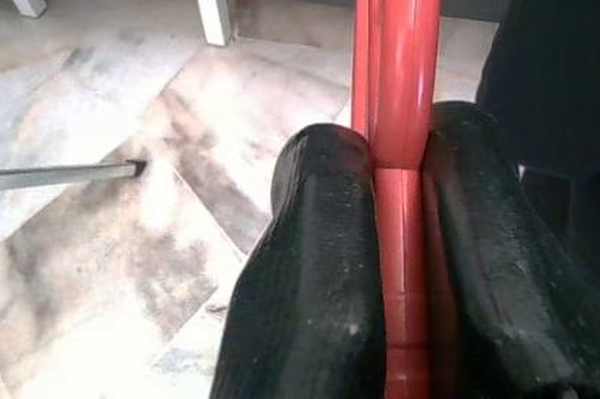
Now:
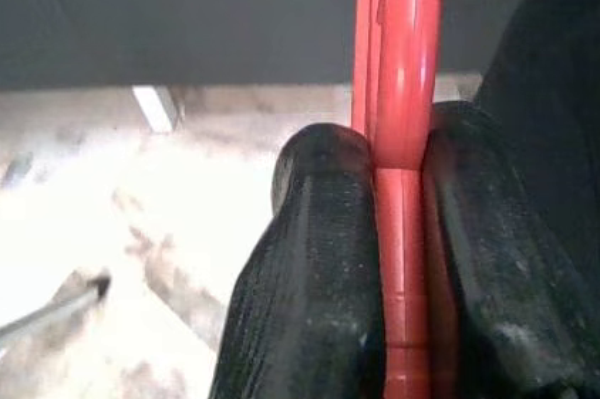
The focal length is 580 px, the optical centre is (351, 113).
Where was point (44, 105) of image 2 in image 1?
[112, 6]
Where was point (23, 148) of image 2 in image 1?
[87, 40]
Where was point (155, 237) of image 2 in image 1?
[194, 134]
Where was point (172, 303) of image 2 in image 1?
[200, 191]
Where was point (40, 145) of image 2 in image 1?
[103, 40]
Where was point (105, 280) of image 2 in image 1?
[143, 162]
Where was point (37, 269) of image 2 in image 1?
[84, 142]
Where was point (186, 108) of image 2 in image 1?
[240, 31]
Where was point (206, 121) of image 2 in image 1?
[257, 44]
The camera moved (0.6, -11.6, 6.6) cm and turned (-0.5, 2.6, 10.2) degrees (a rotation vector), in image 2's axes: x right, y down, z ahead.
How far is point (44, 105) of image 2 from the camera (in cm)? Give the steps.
In image 1: (112, 6)
Lens distortion: small
Without the rotation = (112, 6) rotated by (0.5, -2.6, -10.2) degrees = (64, 46)
Parallax in y = 46 - 105 = -59 px
Pixels from centre = 46 - 113 = -67 px
Depth = (focal length * move down - pixels from centre * move ahead) / parallax = (580 * (-11.6) - (-67) * 6.6) / (-59) = (-6728 - (-442.2)) / (-59) = -6285.8 / (-59) = 106.5 cm
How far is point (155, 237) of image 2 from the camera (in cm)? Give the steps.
In image 1: (194, 134)
Lens distortion: small
Without the rotation = (194, 134) rotated by (0.5, -2.6, -10.2) degrees = (171, 159)
Parallax in y = 159 - 237 = -78 px
Pixels from centre = 159 - 113 = 46 px
Depth = (focal length * move down - pixels from centre * move ahead) / parallax = (580 * (-11.6) - 46 * 6.6) / (-78) = (-6728 - 303.6) / (-78) = -7031.6 / (-78) = 90.1 cm
